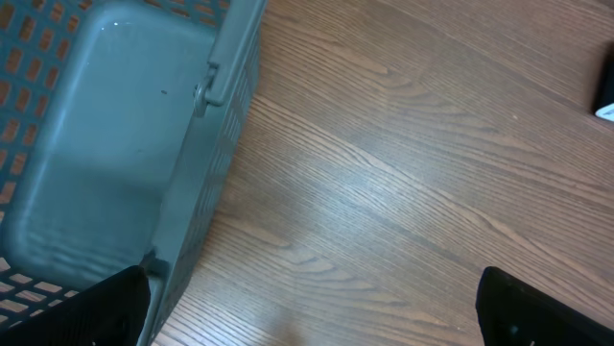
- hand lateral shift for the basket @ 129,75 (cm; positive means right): -23.9
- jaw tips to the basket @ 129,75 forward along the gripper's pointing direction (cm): 35.7
